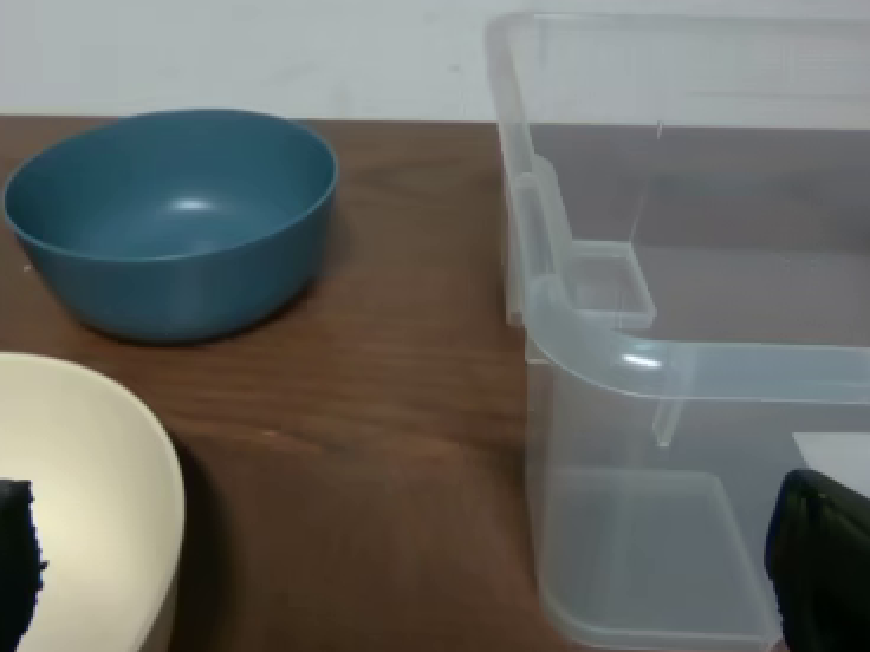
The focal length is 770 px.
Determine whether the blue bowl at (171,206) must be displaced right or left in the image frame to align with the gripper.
right
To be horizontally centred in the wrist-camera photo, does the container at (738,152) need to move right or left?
left
